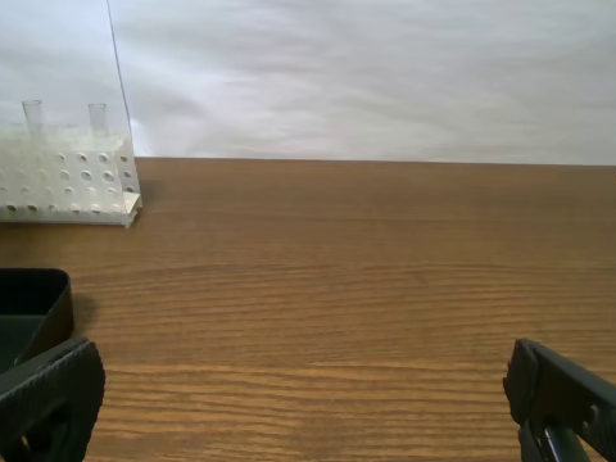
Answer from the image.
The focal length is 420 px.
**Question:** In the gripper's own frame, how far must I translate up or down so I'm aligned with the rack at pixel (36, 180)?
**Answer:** down by 7.9 centimetres

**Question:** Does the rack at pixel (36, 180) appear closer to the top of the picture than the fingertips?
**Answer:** yes

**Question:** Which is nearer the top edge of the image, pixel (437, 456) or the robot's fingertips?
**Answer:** the robot's fingertips

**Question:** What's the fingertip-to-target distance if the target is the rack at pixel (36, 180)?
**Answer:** ~43.4 centimetres

